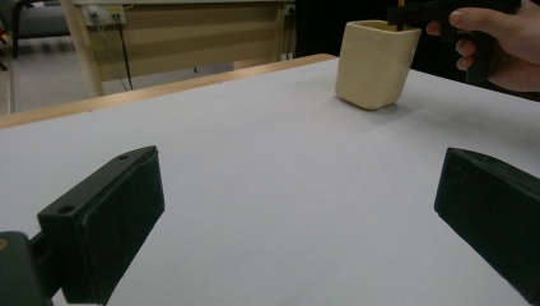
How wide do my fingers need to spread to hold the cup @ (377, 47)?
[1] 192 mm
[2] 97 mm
[2]

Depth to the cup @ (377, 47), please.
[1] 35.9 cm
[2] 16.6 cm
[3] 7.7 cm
[1]

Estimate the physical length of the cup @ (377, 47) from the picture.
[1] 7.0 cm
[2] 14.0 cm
[2]

